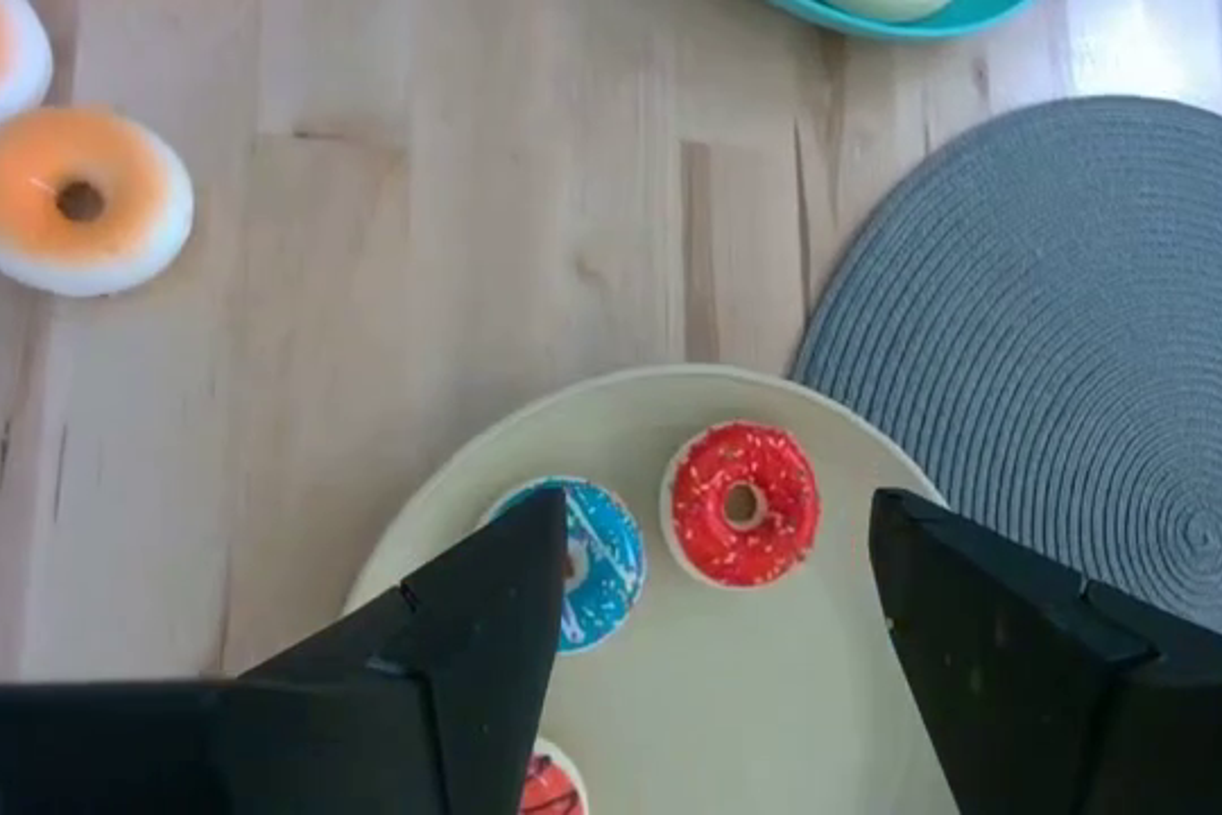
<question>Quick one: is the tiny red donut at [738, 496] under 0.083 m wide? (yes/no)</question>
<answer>yes</answer>
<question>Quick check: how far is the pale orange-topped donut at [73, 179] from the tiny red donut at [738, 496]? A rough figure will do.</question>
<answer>Straight-line distance, the pale orange-topped donut at [73, 179] to the tiny red donut at [738, 496]: 0.20 m.</answer>
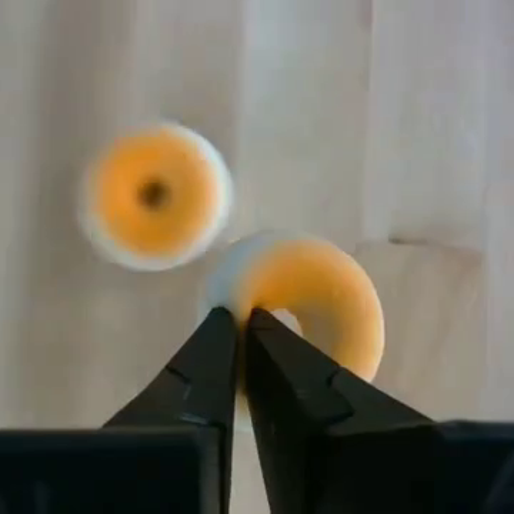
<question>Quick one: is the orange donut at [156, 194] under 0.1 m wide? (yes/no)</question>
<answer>yes</answer>
